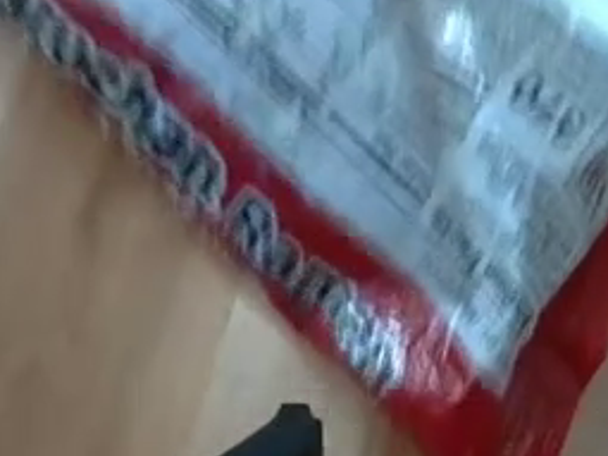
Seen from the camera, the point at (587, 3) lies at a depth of 11.9 cm.
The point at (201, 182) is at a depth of 12.3 cm.
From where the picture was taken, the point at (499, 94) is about 11.4 cm away.
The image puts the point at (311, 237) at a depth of 11.7 cm.
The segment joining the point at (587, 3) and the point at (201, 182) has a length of 6.6 cm.
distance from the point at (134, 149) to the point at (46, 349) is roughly 3.4 cm
